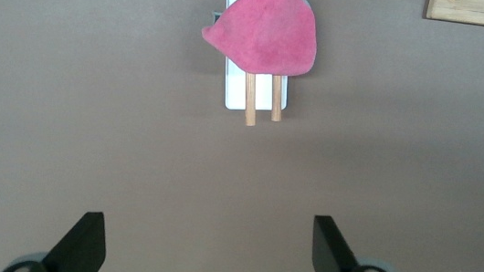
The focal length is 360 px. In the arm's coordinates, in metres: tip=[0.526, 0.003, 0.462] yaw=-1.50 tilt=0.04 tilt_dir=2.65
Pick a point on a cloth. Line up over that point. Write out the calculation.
Cloth: pixel (266, 29)
Where the gripper would land: (232, 104)
Error right in the image ≈ 0.050 m
Error up in the image ≈ 0.118 m
Image right, in the arm's axes = (cos(yaw), sin(yaw)) = (cos(-1.50), sin(-1.50)) = (0.071, -0.997)
Image up, in the arm's axes = (-sin(yaw), cos(yaw)) = (0.997, 0.071)
Move = error right · image right + error up · image up = 0.050 · (0.071, -0.997) + 0.118 · (0.997, 0.071) = (0.121, -0.041) m
Target = tip + move = (0.526, 0.003) + (0.121, -0.041) = (0.647, -0.038) m
Distance to move = √(0.121² + (-0.041)²) = 0.128 m
Lined up already (within 0.02 m)? 0.128 ≥ 0.02, so no
